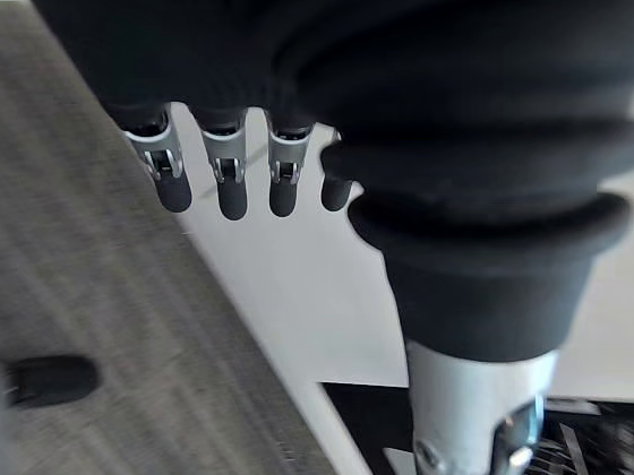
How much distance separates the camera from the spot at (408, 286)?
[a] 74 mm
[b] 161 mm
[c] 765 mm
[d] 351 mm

[a]

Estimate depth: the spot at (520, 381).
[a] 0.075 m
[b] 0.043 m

[a]

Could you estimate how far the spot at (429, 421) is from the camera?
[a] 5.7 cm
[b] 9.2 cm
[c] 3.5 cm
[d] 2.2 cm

[b]

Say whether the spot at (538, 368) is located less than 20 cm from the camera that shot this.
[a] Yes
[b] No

[a]

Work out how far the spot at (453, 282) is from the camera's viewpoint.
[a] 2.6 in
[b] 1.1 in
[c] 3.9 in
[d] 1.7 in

[a]

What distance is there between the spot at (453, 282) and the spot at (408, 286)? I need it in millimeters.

11 mm.

